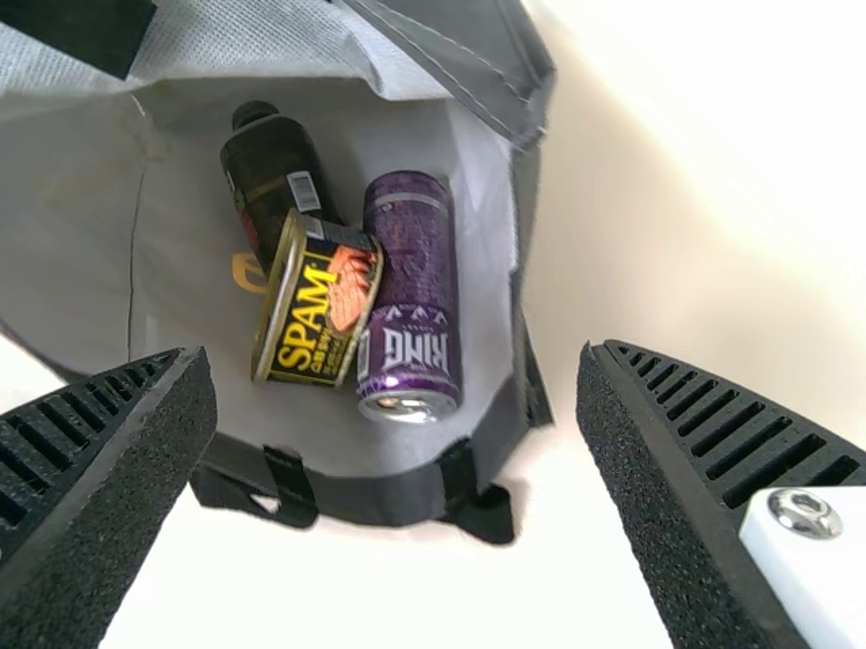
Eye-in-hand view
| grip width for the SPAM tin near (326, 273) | 2.2 in |
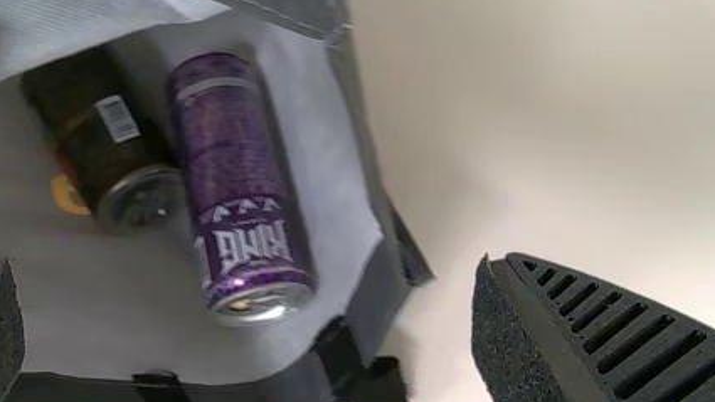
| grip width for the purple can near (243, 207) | 2.3 in |
